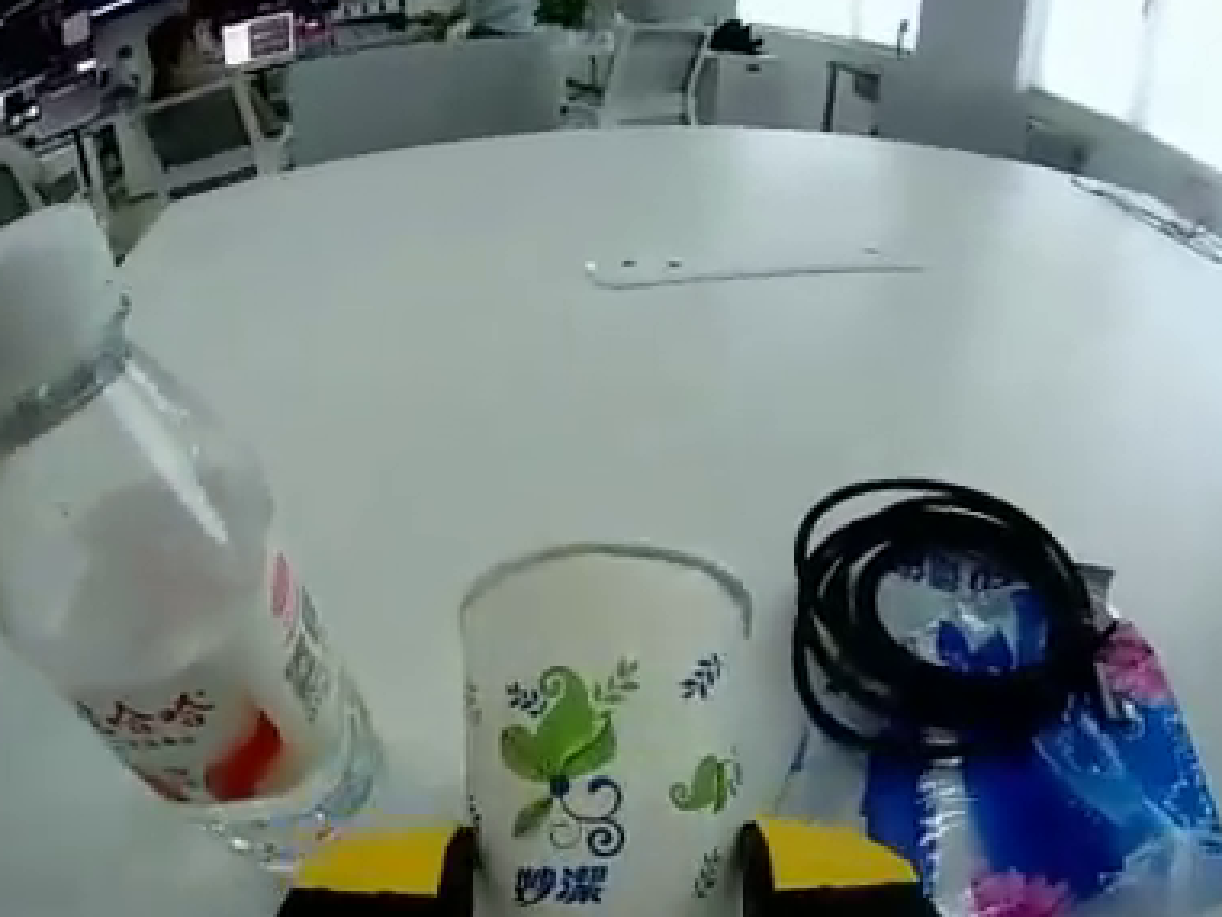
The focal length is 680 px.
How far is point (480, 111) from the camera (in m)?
0.934
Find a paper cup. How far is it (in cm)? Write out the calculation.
Position in the image: (606, 648)
Edge pixels: (467, 760), (738, 760)
Size in pixels = 738 - 467 = 271 px
Actual size ~ 4.9 cm
Depth = focal length * actual size / size in pixels = 680 * 4.9 / 271 = 12.3 cm
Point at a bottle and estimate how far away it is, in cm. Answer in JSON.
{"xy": [149, 587], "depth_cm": 8.7}
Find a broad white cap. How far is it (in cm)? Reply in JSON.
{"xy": [56, 320], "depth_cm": 6.5}
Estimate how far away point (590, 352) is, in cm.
37.5
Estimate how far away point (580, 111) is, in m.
2.243
